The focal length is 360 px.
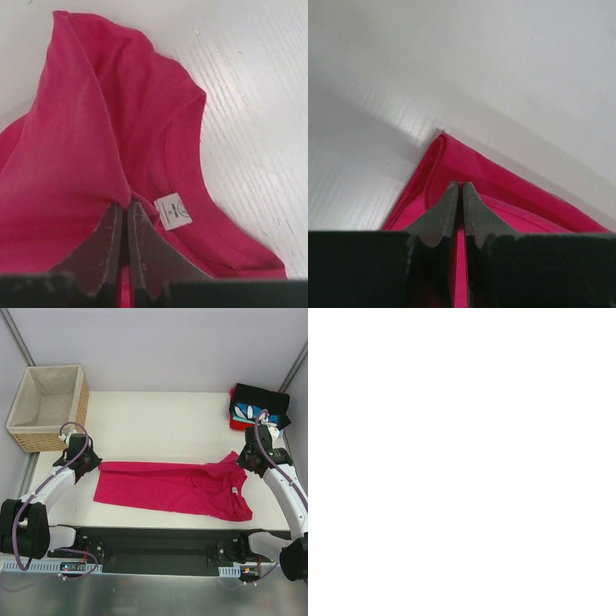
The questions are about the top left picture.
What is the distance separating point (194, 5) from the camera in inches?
10.93

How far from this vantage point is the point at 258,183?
0.978 feet

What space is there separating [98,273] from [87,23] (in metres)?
0.226

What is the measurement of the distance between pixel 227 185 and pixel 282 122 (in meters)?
0.067

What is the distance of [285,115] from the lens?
0.948 ft

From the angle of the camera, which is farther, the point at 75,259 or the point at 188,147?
the point at 188,147

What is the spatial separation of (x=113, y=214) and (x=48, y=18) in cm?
21.6

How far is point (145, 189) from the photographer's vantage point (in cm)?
27.6

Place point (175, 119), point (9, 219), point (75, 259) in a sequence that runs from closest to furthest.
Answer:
point (75, 259), point (9, 219), point (175, 119)

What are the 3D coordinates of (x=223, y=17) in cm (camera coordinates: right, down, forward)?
(5.3, -10.5, 27.8)

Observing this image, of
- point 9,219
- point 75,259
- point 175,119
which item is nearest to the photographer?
point 75,259

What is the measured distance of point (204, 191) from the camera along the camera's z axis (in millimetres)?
285

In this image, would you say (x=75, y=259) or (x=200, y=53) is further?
(x=200, y=53)

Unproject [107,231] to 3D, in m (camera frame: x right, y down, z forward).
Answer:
(-0.014, 0.023, 0.106)

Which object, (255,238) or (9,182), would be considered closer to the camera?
(9,182)

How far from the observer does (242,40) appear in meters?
0.281

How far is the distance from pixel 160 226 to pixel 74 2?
18.9cm

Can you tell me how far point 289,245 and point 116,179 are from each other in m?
0.204

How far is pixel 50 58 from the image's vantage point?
9.51 inches

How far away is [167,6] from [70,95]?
11.5 cm

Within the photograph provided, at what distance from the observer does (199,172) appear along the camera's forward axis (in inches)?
11.21

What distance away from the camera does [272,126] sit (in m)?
0.290

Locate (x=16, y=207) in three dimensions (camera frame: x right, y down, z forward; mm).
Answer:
(-84, 32, 208)
